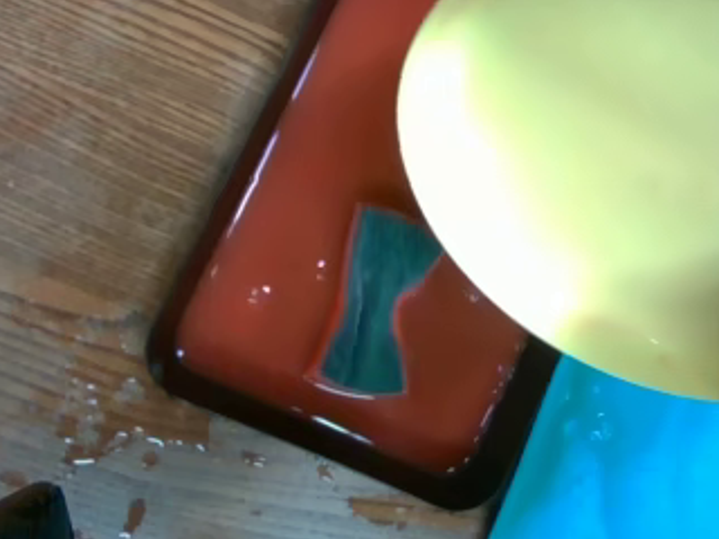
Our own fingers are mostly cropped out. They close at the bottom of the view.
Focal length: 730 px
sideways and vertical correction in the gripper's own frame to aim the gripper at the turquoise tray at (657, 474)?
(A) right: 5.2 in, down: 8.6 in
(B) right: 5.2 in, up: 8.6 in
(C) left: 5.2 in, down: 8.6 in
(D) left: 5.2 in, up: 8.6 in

A

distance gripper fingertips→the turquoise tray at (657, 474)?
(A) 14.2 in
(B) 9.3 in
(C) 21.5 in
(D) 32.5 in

A

